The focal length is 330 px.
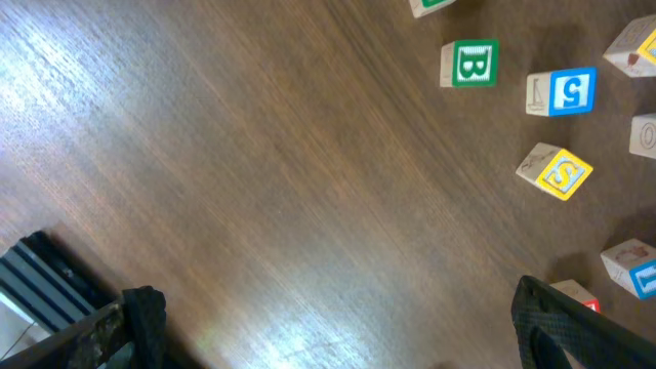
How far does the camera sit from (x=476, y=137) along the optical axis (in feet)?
0.888

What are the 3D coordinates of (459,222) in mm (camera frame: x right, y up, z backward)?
(115, -33, -291)

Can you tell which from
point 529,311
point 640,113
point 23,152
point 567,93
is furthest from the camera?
point 23,152

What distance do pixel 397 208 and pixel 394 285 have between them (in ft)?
0.250

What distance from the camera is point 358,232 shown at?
11.72 inches

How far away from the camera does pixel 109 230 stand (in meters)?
0.308

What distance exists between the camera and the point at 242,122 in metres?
0.276

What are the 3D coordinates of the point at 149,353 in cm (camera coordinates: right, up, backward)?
(-4.7, -4.4, -8.6)

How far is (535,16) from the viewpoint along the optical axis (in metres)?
0.245

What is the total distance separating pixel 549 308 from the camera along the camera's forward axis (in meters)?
0.072

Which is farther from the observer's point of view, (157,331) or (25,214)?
(25,214)

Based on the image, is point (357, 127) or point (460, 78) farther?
point (357, 127)

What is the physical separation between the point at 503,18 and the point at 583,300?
0.238 meters

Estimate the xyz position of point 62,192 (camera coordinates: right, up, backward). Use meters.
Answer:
(-0.243, -0.006, -0.300)

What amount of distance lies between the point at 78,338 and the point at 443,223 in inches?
10.71

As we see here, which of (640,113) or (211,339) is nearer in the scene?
(640,113)

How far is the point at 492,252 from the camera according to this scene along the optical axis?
29.7cm

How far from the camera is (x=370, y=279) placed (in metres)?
0.310

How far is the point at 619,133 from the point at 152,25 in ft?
1.251

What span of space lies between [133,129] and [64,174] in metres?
0.082

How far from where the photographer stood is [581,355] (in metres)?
0.064

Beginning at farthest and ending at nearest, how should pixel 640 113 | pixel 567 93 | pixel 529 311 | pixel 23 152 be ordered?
pixel 23 152
pixel 640 113
pixel 567 93
pixel 529 311

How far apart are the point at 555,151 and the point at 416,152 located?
0.101 metres
